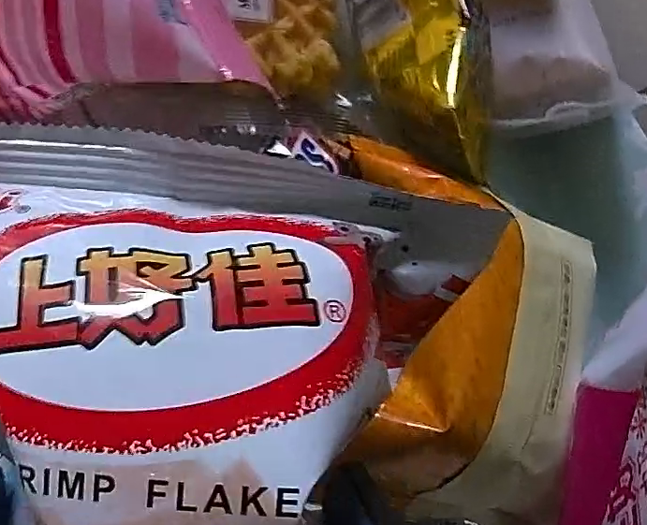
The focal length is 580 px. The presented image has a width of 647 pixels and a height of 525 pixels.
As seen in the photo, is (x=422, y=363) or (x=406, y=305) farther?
(x=422, y=363)

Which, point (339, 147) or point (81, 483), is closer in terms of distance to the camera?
point (81, 483)

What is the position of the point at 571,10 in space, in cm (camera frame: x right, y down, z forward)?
(11.1, -10.5, 21.2)

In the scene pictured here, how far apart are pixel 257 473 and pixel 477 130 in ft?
0.504

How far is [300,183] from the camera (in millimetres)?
95

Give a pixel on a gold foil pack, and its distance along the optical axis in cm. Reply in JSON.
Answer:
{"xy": [410, 20], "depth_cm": 17.8}

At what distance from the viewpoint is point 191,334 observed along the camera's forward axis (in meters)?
0.080

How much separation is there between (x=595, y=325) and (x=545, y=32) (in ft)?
0.405

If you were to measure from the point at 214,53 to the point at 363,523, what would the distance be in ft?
0.317

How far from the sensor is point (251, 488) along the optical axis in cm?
7.9

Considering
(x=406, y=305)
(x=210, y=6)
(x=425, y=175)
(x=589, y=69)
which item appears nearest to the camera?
(x=406, y=305)

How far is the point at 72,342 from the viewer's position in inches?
2.95

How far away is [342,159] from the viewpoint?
0.576 ft

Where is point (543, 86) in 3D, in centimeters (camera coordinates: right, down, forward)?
(9.0, -6.9, 21.1)

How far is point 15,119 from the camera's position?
0.111 metres

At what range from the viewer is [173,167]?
0.304 feet

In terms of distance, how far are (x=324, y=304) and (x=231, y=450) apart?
1.02 inches

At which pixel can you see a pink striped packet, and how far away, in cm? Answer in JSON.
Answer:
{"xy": [36, 1], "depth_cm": 9.5}

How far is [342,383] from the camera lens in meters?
0.087
